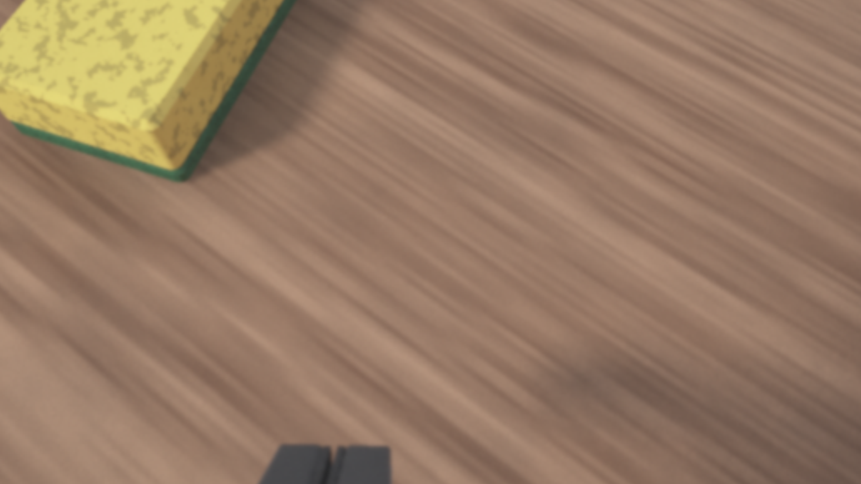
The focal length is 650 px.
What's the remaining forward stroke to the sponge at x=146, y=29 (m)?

0.097

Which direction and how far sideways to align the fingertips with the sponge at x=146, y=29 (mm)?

left: 65

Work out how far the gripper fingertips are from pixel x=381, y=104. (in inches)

5.0

